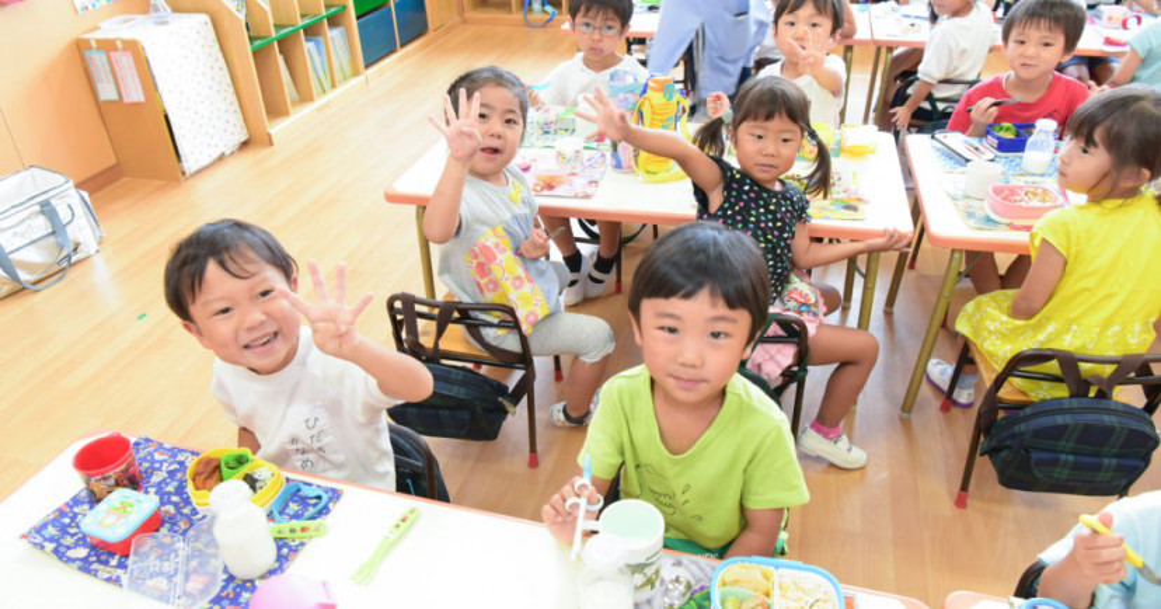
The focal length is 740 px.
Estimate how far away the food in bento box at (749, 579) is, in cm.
103.0
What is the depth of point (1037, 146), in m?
2.346
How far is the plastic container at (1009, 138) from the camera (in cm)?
247.5
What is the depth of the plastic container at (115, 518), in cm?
118.0
